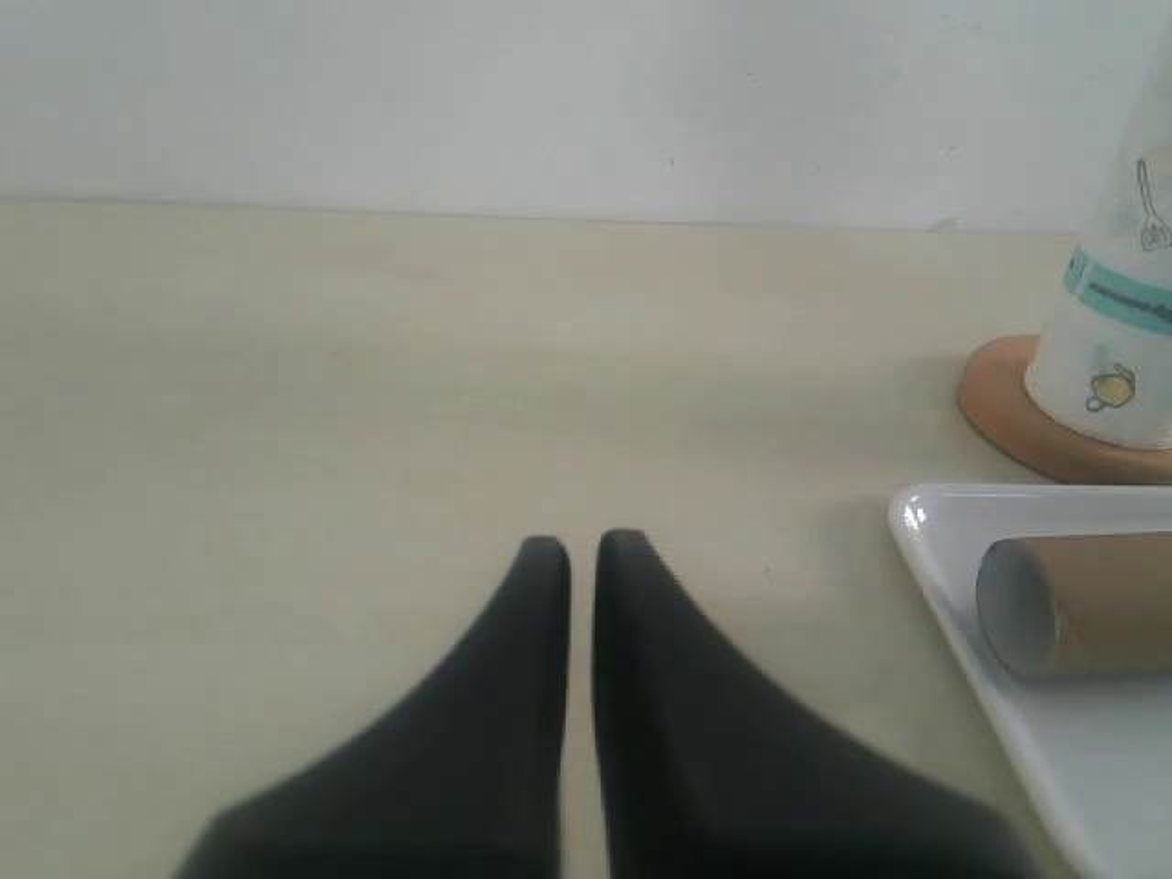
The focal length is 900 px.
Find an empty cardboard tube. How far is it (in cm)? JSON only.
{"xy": [1099, 601], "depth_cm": 29.8}
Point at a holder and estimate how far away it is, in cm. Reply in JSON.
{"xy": [1000, 403], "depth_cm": 46.6}
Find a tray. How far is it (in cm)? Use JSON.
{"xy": [923, 531], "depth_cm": 39.6}
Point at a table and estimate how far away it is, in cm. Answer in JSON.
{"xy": [368, 367], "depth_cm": 48.5}
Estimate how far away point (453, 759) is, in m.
0.065
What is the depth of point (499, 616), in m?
0.092
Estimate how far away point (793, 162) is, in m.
0.659
